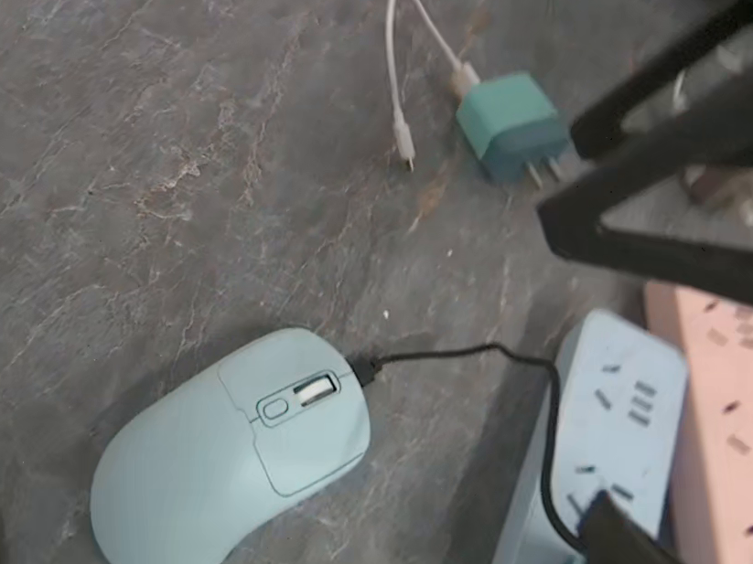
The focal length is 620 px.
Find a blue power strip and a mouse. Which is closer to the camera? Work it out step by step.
Blue power strip: pixel (621, 369), depth ≈ 24.9 cm
Mouse: pixel (255, 434), depth ≈ 22.0 cm
Compare the depths: 22.0 < 24.9
Answer: mouse
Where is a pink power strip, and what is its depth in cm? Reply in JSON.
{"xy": [744, 492], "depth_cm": 22.7}
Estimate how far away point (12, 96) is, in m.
0.336
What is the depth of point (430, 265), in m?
0.299
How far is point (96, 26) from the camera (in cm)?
36.5
